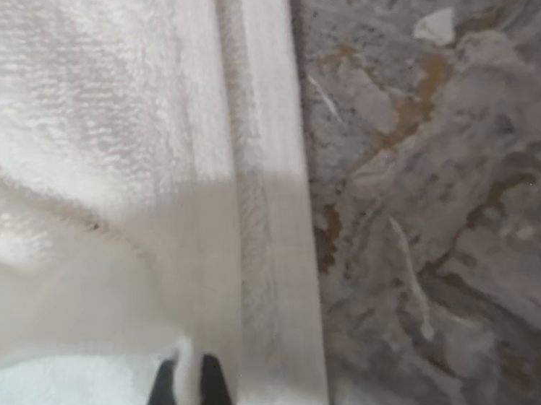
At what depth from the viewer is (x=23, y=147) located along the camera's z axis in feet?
0.322

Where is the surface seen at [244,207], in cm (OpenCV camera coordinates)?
(-0.6, 0.0, 10.1)

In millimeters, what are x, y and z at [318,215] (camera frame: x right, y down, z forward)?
(9, 2, 101)

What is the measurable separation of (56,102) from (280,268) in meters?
0.057

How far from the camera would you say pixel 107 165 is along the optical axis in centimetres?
9.9

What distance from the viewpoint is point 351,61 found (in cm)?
8.9

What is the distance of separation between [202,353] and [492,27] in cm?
7.7

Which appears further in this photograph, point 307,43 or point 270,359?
point 270,359

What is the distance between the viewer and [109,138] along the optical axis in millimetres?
97

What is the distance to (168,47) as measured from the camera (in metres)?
0.090

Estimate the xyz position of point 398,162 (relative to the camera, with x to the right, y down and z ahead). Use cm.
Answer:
(2.2, -0.8, 9.4)

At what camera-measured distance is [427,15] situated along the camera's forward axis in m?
0.084

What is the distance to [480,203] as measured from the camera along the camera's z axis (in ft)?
0.304

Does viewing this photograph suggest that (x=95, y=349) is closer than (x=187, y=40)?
No

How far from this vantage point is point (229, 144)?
0.096 meters

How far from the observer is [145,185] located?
100 millimetres

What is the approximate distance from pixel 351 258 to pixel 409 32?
0.139 ft

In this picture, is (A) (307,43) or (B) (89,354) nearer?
(A) (307,43)

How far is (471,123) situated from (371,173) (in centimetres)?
1.9

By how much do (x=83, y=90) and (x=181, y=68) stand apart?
0.82 inches
